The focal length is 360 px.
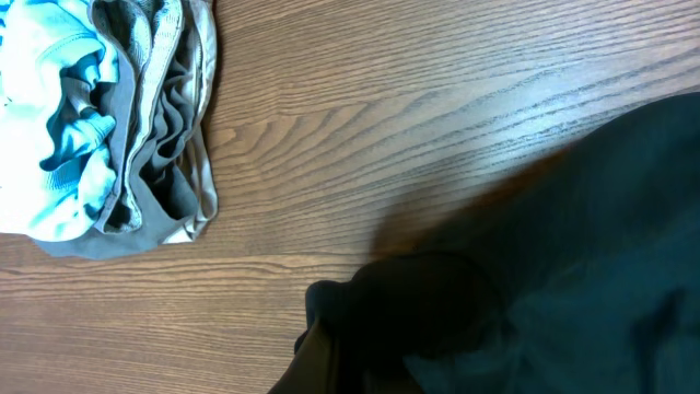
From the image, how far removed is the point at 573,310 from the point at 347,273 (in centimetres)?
17.1

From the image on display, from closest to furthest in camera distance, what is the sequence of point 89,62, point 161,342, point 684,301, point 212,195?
point 684,301
point 89,62
point 212,195
point 161,342

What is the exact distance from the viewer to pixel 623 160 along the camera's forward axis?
8.88 inches

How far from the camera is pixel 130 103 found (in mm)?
282

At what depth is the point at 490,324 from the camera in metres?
0.263

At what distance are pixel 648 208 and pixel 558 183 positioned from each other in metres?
0.054

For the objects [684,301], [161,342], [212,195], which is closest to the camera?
[684,301]

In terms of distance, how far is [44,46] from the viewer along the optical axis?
25.7cm

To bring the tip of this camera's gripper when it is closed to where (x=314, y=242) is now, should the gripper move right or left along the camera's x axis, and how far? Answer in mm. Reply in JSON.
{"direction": "left", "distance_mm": 32}

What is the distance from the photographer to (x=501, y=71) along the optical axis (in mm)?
261

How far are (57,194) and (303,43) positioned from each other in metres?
0.229

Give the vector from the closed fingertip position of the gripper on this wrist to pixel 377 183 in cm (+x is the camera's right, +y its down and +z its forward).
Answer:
(2.3, -4.6, 20.0)

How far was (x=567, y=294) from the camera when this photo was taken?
0.807 feet

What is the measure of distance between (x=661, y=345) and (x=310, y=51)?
0.335m

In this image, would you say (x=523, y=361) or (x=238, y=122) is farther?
(x=238, y=122)

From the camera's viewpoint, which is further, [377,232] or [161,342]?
[161,342]

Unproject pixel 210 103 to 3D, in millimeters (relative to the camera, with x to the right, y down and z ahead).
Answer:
(-136, -91, 341)

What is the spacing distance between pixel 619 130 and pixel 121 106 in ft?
1.215

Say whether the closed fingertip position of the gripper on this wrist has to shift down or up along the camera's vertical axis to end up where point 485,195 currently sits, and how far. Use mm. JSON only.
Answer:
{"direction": "up", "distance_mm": 36}

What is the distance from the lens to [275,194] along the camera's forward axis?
0.325 m

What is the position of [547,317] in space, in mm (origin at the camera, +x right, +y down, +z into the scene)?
(141, 86, 253)

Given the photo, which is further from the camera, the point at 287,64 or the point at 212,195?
the point at 212,195

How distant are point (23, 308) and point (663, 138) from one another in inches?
26.64

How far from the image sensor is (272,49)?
0.318 meters

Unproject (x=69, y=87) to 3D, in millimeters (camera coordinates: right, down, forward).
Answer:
(-216, -85, 269)

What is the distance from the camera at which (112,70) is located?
0.939ft

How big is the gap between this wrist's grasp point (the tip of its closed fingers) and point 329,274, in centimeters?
22.1
